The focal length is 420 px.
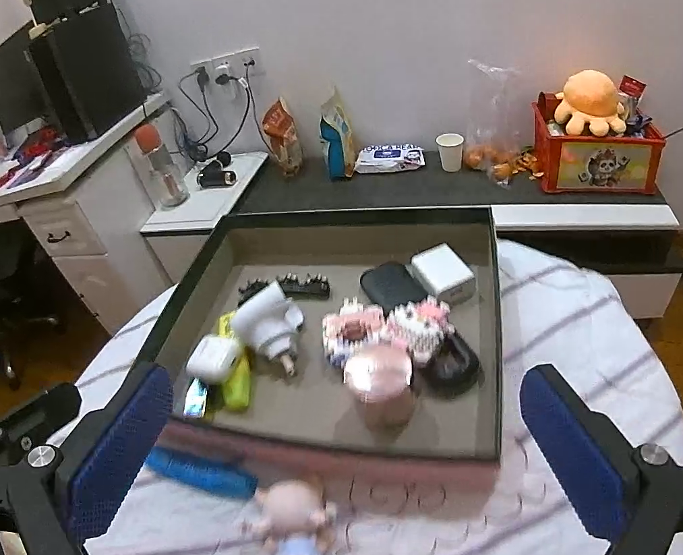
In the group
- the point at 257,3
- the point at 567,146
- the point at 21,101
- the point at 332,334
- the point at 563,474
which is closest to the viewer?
the point at 563,474

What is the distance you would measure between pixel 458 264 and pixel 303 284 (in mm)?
147

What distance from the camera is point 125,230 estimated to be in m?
1.09

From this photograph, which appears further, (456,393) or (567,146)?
(567,146)

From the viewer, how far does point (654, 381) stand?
0.25 m

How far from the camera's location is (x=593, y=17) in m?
0.77

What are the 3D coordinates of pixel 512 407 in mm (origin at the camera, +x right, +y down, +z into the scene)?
(125, 97, 279)

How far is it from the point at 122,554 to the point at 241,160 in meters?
1.23

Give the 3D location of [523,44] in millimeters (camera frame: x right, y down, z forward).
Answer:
(480, -602, 891)

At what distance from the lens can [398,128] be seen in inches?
45.51

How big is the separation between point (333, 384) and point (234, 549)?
0.503ft

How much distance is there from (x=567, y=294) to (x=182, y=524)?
373mm

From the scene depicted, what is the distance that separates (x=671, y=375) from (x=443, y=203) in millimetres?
832

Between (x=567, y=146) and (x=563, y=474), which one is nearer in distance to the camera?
(x=563, y=474)

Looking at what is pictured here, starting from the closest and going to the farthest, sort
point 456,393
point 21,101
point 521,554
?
point 521,554
point 456,393
point 21,101

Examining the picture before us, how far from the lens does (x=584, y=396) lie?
0.27 meters

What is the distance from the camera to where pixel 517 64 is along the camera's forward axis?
0.93m

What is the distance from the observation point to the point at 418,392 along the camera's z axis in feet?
1.00

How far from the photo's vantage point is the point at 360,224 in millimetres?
404

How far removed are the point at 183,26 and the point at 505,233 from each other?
110.6cm

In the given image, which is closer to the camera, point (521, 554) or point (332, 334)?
point (521, 554)

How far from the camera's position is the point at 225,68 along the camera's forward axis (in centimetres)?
111.7

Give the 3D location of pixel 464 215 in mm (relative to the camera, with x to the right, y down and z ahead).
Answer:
(114, -56, 371)
